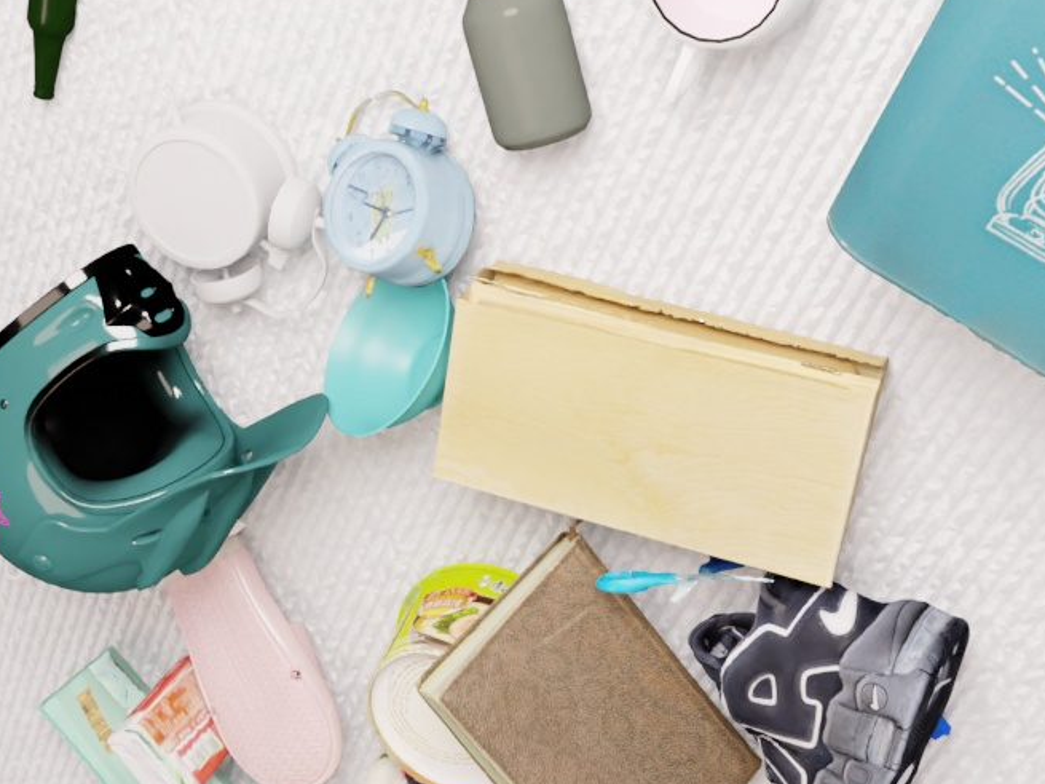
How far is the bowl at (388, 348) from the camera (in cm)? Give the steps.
Edge pixels: (371, 279), (371, 435)
Physical size parallel to the image plane: about 10.1 cm
Apparent size = 435 - 279 = 156 px
Focal length: about 1460 px
Distance = focal length * physical size / apparent size = 1460 * 10.1 / 156 = 94.5 cm
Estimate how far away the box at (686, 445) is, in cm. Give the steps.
Edge pixels: (446, 370), (859, 476)
Physical size parallel to the image plane: about 25.6 cm
Apparent size = sqrt((859 - 446)^2 + (476 - 370)^2) = 426 px
Distance = focal length * physical size / apparent size = 1460 * 25.6 / 426 = 87.7 cm
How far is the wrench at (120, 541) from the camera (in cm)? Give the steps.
Edge pixels: (0, 549), (248, 501)
Physical size parallel to the image plane: about 19.9 cm
Apparent size = sqrt((248 - 0)^2 + (549 - 501)^2) = 253 px
Distance = focal length * physical size / apparent size = 1460 * 19.9 / 253 = 114.8 cm
